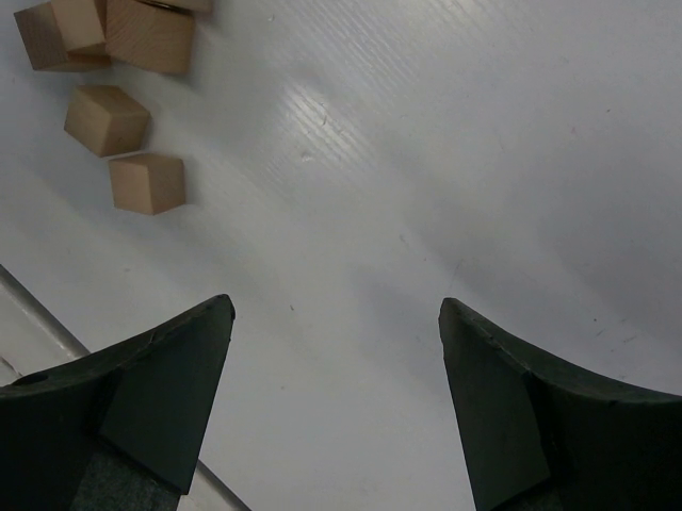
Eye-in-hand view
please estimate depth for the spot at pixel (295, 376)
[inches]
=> About 11.6 inches
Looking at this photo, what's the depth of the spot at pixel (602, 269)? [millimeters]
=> About 203 millimeters
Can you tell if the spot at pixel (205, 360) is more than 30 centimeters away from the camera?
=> No
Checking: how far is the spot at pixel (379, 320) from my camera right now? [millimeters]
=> About 256 millimeters
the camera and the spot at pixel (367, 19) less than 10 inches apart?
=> Yes
